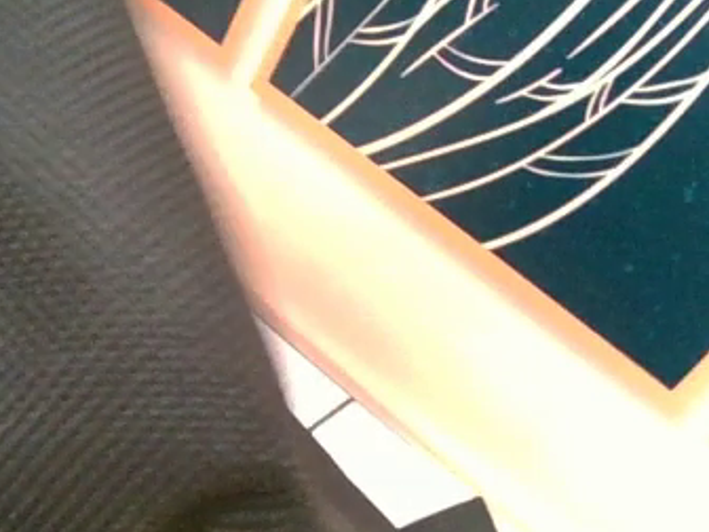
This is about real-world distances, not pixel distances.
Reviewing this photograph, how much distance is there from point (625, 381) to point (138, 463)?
450 millimetres

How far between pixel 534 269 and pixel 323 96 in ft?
0.547

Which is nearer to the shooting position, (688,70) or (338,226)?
(688,70)

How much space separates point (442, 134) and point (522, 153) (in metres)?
0.048

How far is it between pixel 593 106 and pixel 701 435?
0.189m

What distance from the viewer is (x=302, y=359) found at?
0.515m

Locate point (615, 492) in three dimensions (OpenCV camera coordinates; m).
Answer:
(0.153, 0.134, 0.489)

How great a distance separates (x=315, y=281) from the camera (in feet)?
1.803

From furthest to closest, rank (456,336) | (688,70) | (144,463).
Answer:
1. (456,336)
2. (688,70)
3. (144,463)

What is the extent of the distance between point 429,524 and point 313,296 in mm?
175

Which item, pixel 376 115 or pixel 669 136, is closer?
pixel 669 136

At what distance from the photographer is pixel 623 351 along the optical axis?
0.476 meters

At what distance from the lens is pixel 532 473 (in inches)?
20.00

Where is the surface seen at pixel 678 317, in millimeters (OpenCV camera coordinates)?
(174, 29, 462)

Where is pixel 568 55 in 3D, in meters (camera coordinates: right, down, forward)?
(0.113, -0.110, 0.465)

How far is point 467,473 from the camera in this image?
0.507 m

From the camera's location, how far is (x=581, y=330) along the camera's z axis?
0.485 metres

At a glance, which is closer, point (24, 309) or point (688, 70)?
point (24, 309)

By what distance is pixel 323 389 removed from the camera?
499 millimetres

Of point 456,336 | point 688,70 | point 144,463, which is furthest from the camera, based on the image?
point 456,336

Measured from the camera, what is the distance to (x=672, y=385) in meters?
0.468

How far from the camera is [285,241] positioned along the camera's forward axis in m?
0.554
